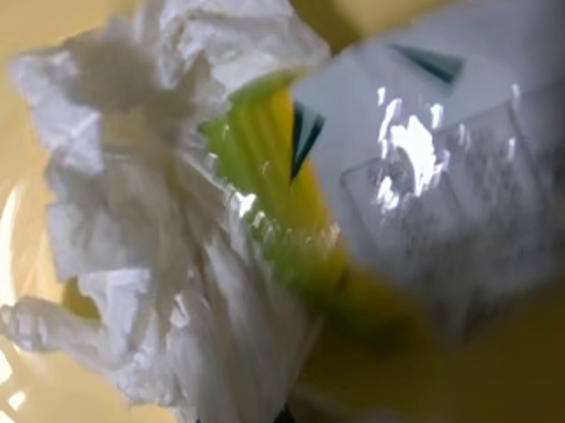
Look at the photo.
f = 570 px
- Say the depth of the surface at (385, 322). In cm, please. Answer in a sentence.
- The picture puts the surface at (385, 322) at a depth of 9.0 cm.
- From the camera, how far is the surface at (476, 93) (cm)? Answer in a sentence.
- The estimated depth of the surface at (476, 93) from the camera is 8.1 cm.
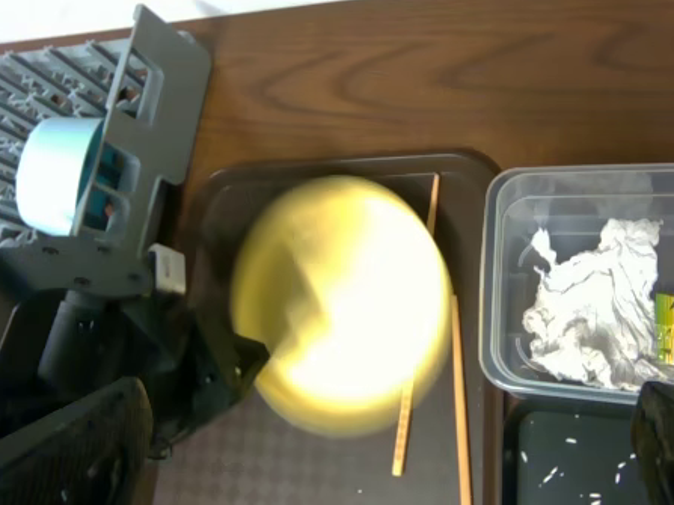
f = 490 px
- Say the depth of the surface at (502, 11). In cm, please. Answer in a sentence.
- The picture puts the surface at (502, 11) at a depth of 43.8 cm.
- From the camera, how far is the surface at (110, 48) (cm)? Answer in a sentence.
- The estimated depth of the surface at (110, 48) from the camera is 49.1 cm.
